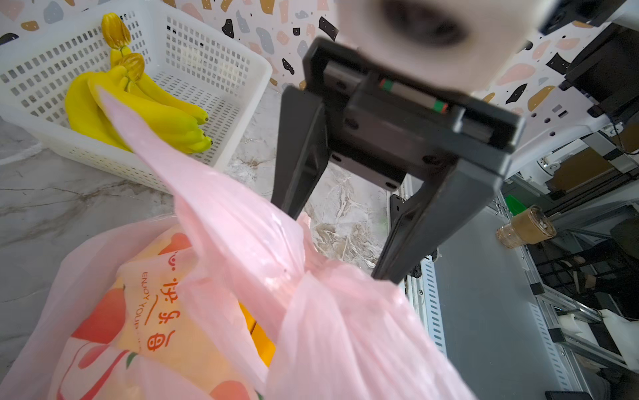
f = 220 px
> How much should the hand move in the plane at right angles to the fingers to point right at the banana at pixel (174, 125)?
left 0.196 metres / up 0.043 metres
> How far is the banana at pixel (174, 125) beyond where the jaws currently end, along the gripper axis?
~0.263 metres
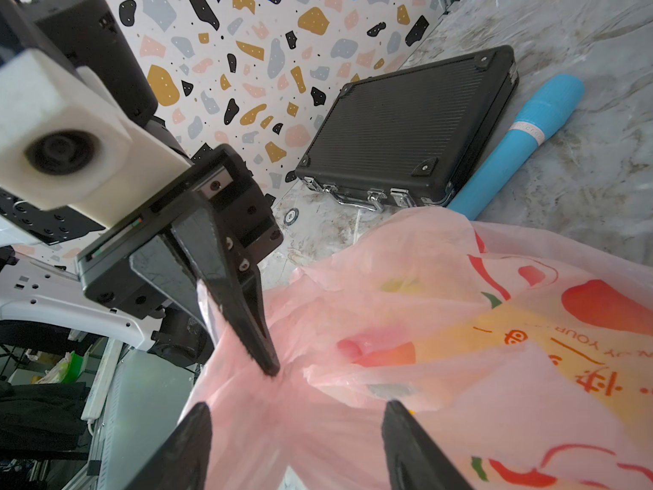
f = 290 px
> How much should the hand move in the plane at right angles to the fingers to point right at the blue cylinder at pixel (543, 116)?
right 0.262 metres / up 0.074 metres
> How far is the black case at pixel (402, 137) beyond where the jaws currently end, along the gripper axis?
~0.367 metres
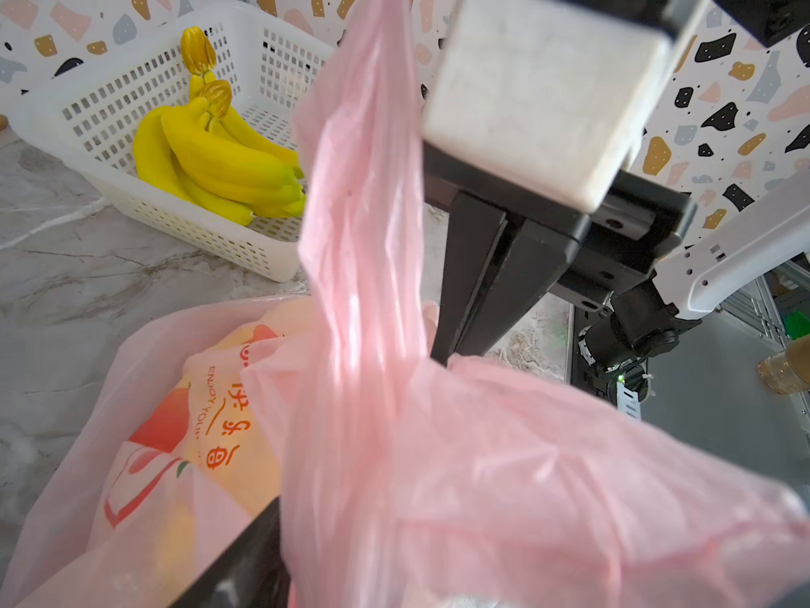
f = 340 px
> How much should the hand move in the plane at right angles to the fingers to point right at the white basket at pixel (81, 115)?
left 0.318 metres / up 0.102 metres
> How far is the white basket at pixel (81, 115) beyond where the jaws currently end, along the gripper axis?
~0.299 metres
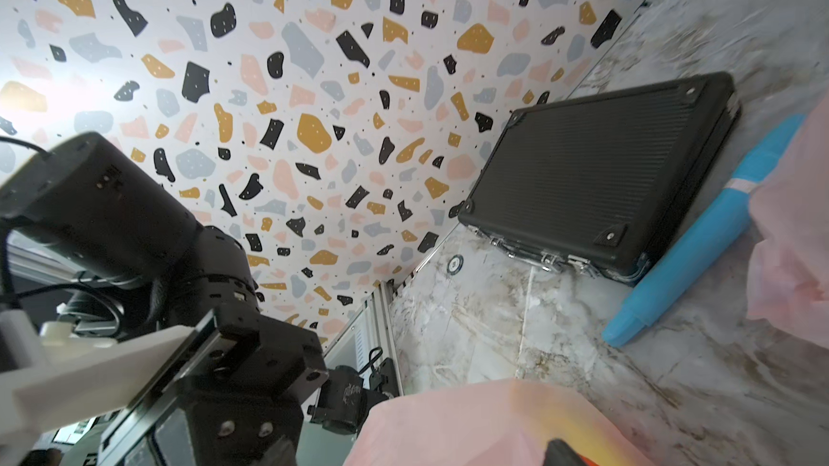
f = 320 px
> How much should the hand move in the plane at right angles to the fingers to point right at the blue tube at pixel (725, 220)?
right 0.267 metres / up 0.002 metres
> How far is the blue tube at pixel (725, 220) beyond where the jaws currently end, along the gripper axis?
~0.213 metres
